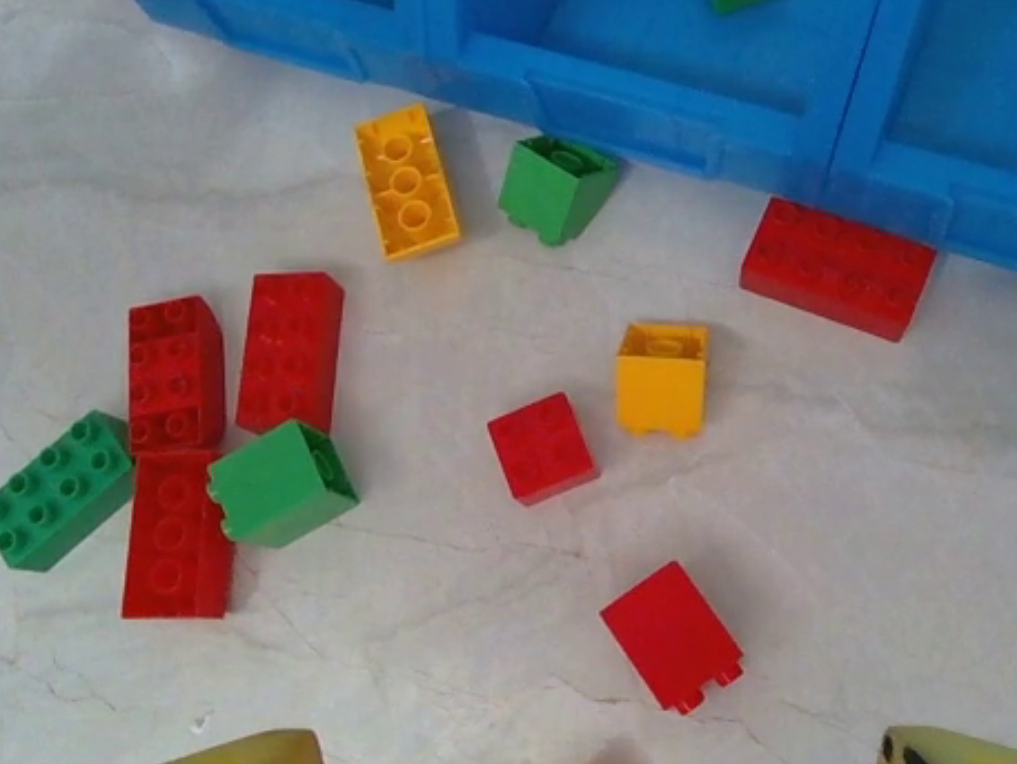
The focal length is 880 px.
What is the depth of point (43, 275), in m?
0.39
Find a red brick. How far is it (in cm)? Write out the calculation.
Position in the image: (670, 633)
Edge pixels: (636, 587), (707, 686)
Size in the image = sqrt((707 - 636)**2 + (686 - 587)**2) = 122 px
Real size ~ 3.9 cm
Distance = focal length * real size / size in the image = 880 * 3.9 / 122 = 28.1 cm
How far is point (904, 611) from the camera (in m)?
0.31
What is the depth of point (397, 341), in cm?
35.9
